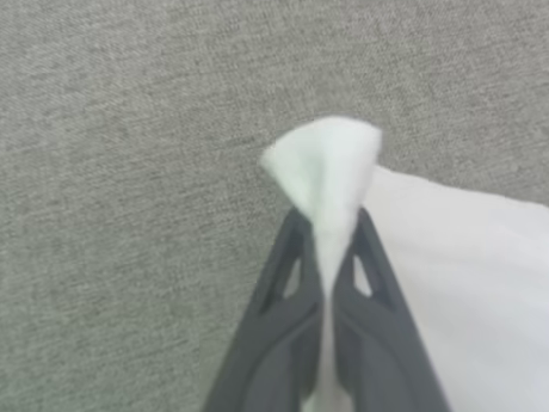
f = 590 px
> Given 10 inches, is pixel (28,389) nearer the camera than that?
yep
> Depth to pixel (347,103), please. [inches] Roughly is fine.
about 7 inches
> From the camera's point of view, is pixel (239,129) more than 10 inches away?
nope
